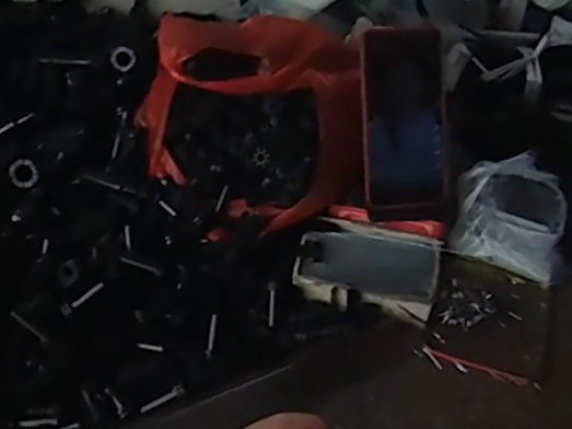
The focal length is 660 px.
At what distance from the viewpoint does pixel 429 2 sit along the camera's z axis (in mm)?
800

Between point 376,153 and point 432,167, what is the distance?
56 millimetres

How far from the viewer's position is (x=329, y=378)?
550 millimetres

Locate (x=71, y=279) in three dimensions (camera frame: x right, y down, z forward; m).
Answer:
(-0.178, 0.054, 0.557)

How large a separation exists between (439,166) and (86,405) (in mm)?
372

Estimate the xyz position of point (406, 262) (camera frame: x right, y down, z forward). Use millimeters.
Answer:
(113, 45, 620)

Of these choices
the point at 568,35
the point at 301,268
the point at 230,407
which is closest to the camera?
the point at 230,407

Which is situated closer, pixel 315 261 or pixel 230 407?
pixel 230 407

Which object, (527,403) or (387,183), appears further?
(387,183)

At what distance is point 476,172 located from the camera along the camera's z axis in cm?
64.1

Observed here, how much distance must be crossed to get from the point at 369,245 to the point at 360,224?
0.023 metres

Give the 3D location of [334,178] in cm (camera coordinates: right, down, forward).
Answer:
(4.7, -3.5, 64.8)

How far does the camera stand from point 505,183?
0.648 metres

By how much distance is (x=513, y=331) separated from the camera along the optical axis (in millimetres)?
590

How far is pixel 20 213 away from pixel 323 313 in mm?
280

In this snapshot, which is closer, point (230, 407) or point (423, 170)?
point (230, 407)

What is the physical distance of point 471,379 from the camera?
1.837 ft

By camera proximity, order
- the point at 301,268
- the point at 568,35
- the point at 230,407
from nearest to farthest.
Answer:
the point at 230,407 → the point at 301,268 → the point at 568,35

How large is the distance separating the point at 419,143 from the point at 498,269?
0.146 meters

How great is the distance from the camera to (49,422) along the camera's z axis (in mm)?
495

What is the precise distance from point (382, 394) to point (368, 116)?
0.823ft

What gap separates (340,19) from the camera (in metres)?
0.896

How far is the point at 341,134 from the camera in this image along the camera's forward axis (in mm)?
652
